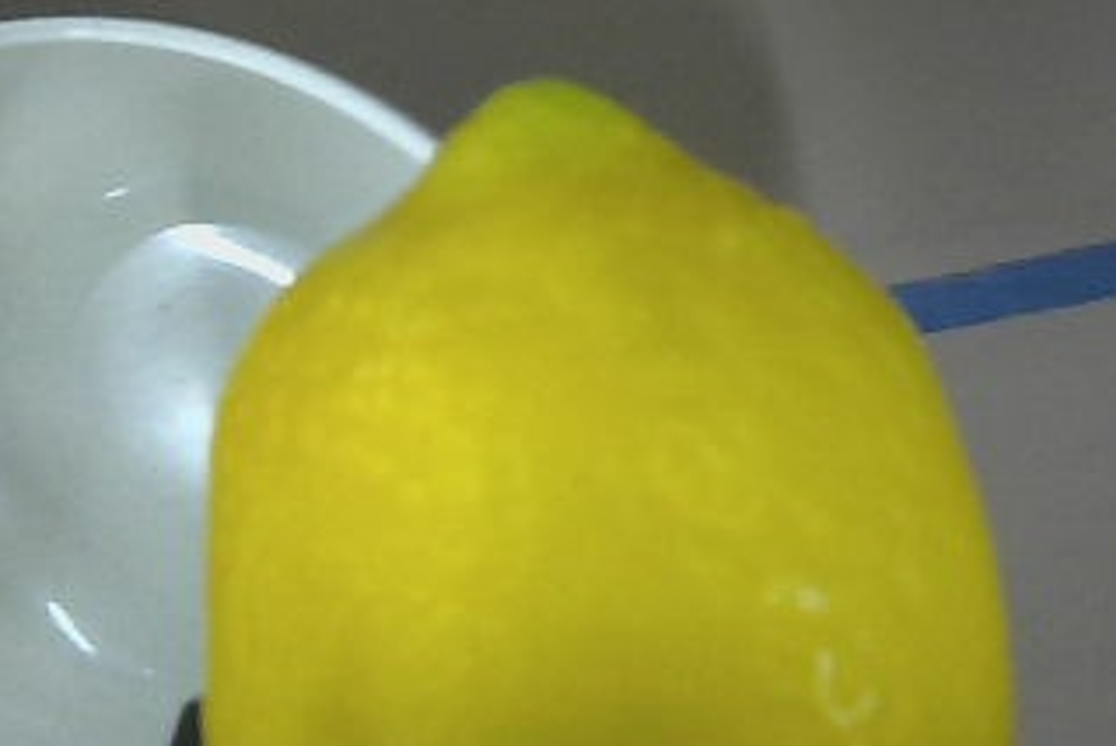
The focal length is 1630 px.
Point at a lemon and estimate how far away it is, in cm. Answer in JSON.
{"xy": [610, 583], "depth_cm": 11.6}
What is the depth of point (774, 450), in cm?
12.0
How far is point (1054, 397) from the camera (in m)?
0.282
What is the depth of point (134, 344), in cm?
29.6
